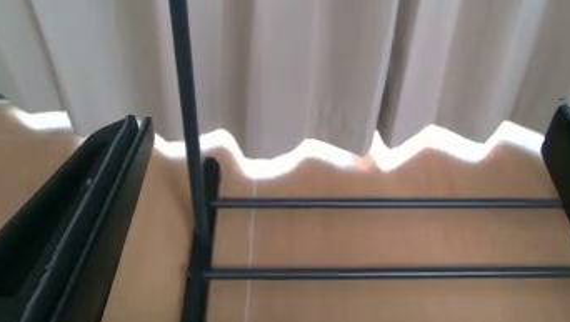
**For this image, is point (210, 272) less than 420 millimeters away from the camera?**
No.

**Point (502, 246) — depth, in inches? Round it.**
41 inches.

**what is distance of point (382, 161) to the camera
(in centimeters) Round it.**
121 centimeters.

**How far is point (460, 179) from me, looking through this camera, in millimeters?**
1164 millimeters.

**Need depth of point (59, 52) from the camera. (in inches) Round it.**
42 inches.

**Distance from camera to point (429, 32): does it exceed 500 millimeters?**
Yes.

